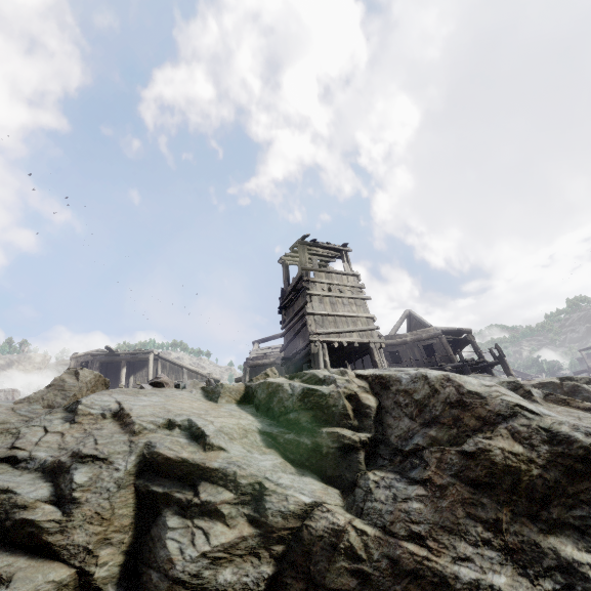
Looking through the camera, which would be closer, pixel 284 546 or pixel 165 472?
pixel 284 546

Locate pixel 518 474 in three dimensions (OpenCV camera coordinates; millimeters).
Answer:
(2674, 2168, 3941)

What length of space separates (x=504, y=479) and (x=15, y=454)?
243 inches

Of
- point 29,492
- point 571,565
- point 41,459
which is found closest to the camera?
point 571,565

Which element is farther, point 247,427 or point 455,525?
point 247,427

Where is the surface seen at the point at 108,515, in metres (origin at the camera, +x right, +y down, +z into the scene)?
(-2.21, 2.62, 3.82)

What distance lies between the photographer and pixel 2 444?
14.5ft

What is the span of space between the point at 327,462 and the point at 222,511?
168 cm

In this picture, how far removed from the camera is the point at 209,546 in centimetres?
361

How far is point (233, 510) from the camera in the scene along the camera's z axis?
400 centimetres

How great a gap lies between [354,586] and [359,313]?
12.6 m

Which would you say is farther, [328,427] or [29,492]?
[328,427]

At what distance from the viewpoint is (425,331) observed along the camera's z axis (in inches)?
939

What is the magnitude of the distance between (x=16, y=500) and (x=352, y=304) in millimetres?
14019

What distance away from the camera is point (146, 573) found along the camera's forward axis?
3.61 m

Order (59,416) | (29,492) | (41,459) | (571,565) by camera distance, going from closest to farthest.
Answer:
(571,565) → (29,492) → (41,459) → (59,416)

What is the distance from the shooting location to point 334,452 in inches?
193

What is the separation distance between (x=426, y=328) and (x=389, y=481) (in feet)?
69.7

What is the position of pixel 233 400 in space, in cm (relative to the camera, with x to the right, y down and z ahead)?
(-122, 209, 636)

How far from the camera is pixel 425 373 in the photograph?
209 inches

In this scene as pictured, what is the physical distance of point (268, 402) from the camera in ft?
19.6

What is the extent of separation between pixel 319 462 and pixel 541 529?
272cm

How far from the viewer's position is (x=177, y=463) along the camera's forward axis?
14.0 feet
